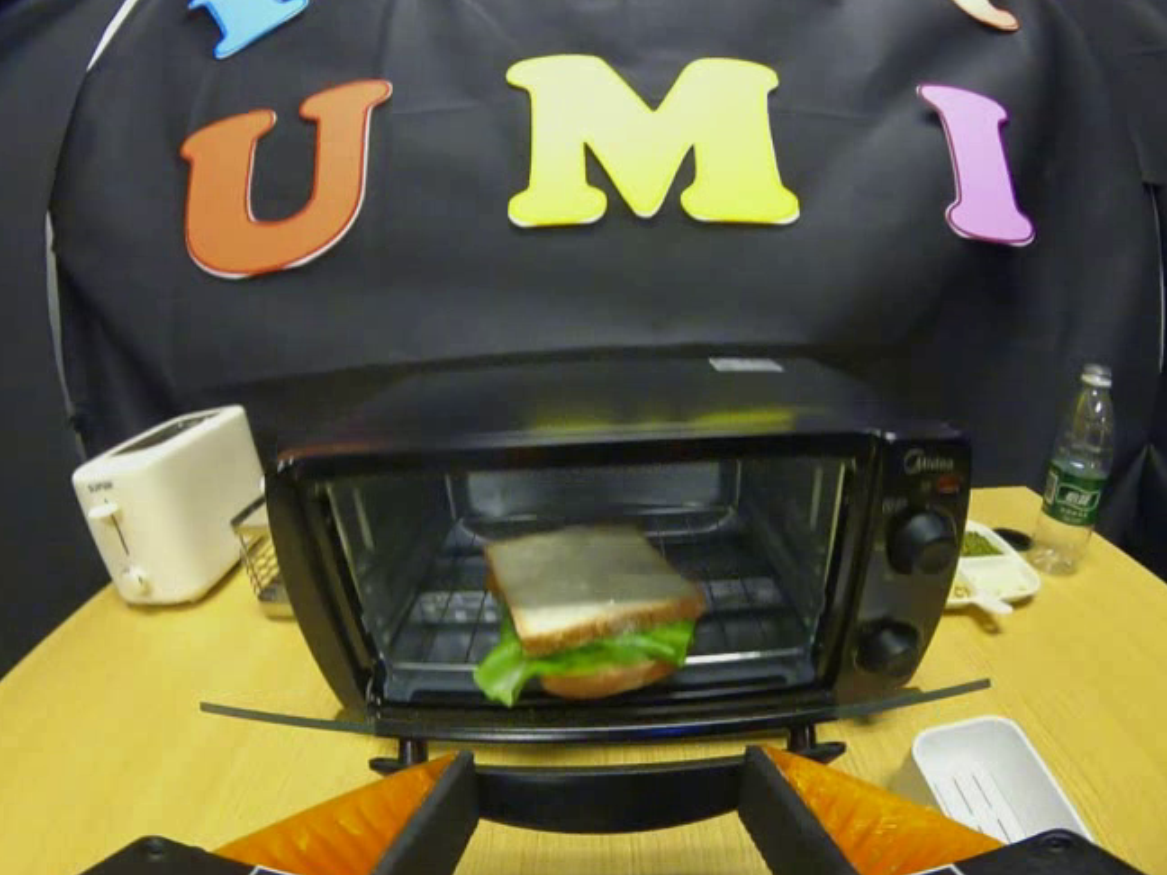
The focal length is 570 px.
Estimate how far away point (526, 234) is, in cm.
55.3
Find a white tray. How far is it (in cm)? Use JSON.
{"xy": [978, 775], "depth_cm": 23.0}
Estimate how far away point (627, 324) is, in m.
0.597
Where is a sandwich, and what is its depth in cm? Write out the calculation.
Location: (602, 607)
Edge pixels: (501, 620), (704, 602)
Apparent size = √((704 − 501)² + (620 − 602)²) = 204 px
Actual size ≈ 10.0 cm
Distance from the camera = focal length × actual size ÷ apparent size = 570 × 10.0 ÷ 204 = 27.9 cm
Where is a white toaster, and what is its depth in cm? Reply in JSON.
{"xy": [170, 487], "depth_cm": 38.8}
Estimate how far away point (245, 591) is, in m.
0.449
